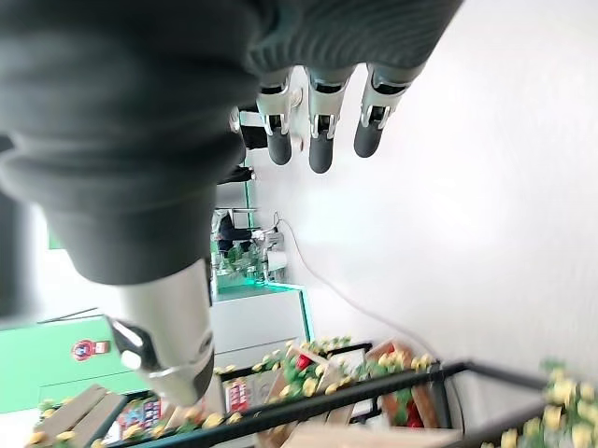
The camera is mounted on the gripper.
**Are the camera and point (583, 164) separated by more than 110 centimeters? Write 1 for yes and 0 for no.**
0

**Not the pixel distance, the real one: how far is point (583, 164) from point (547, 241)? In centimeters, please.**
17.0 centimeters.

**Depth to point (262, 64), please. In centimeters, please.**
7.2 centimeters.

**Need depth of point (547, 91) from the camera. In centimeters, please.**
62.8 centimeters.

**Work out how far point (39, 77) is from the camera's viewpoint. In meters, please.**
0.048 meters.

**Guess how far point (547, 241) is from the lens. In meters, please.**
0.651 meters.

